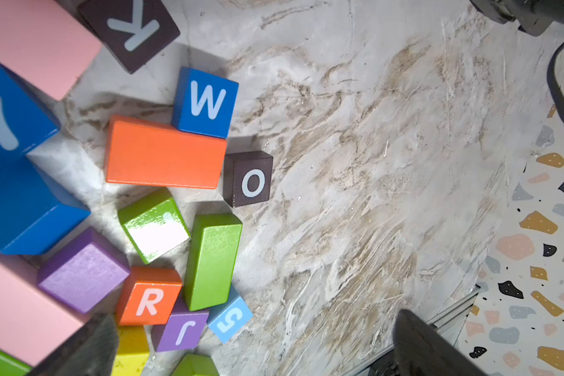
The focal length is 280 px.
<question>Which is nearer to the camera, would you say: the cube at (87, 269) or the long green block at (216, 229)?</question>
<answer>The cube</answer>
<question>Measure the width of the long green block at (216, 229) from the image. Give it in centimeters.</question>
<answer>~3.2 centimeters</answer>
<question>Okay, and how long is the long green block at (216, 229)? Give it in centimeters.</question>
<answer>~6.2 centimeters</answer>
